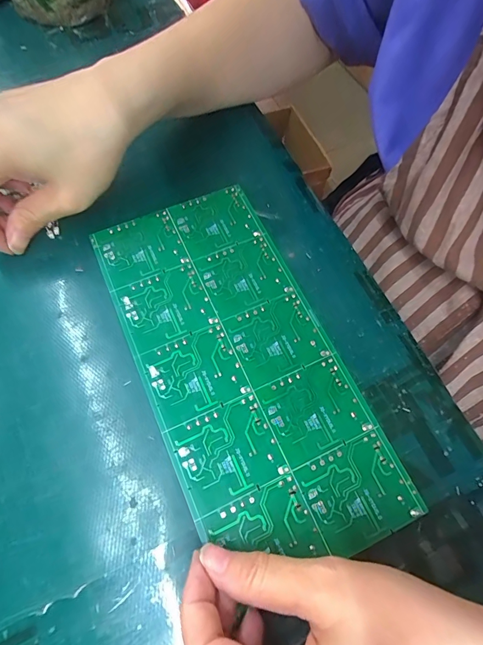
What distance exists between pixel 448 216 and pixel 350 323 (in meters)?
0.086

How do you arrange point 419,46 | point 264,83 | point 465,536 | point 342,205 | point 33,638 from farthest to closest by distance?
point 342,205 > point 264,83 > point 419,46 > point 465,536 > point 33,638

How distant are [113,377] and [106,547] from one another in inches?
3.39

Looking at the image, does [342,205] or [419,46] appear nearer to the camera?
[419,46]

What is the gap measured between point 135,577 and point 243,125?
0.317 m

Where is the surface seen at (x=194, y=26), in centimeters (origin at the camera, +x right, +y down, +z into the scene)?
(-3.3, -20.4, 24.5)

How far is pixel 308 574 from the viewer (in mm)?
136

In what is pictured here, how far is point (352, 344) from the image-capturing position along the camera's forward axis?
220mm

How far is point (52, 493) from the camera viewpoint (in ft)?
0.596

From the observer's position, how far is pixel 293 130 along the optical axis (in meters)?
0.778

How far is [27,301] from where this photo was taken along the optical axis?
0.224 meters

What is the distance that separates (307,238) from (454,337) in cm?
12.9

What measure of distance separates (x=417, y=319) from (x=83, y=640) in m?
0.273

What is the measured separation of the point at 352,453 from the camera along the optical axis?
0.610 feet

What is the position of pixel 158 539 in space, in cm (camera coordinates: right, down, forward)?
(-4.1, 10.8, 17.6)

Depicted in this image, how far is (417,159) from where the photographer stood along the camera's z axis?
0.217m

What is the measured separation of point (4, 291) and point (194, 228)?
12.7 centimetres

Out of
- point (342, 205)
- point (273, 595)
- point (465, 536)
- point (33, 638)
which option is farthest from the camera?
point (342, 205)

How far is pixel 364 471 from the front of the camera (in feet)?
0.601

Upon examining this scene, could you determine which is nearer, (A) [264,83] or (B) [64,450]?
(B) [64,450]

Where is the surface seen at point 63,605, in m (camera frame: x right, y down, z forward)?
(-0.082, 0.131, 0.165)

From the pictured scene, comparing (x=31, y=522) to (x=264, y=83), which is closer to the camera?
(x=31, y=522)

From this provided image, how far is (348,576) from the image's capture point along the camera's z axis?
13.3 centimetres
